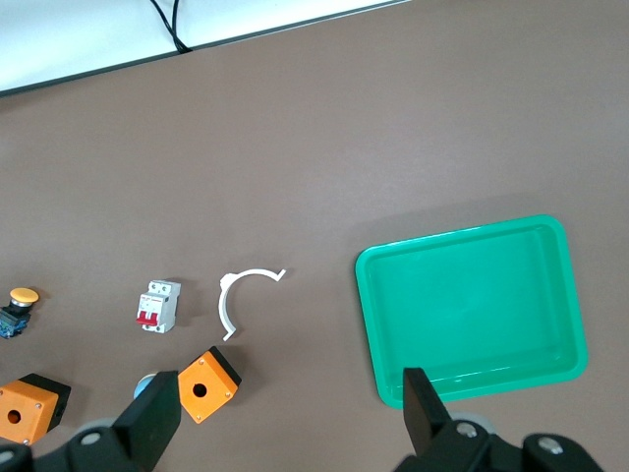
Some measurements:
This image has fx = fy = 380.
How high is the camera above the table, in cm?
63.0 centimetres

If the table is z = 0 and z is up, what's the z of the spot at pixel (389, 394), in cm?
2.8 centimetres

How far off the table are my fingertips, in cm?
46.8 centimetres

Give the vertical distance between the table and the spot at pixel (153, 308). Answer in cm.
5.6 centimetres

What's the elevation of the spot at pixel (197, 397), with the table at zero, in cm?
5.9 centimetres

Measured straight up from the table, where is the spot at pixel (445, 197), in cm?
0.0 centimetres

